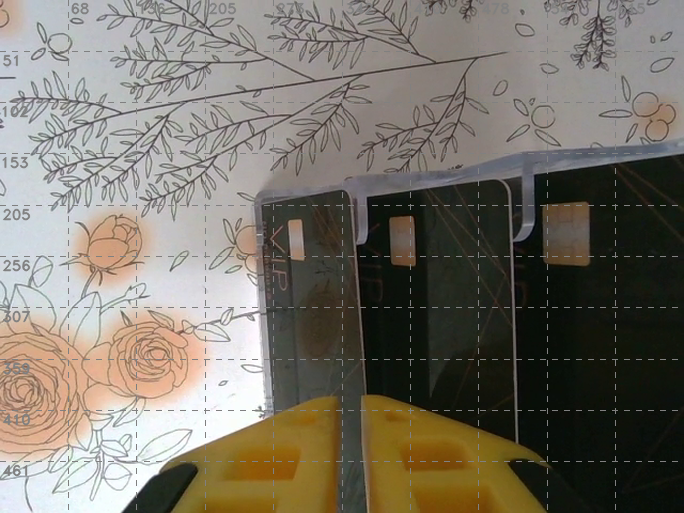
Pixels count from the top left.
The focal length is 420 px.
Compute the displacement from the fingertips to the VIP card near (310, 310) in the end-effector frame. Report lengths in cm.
left 1.1 cm; up 0.8 cm; forward 3.2 cm
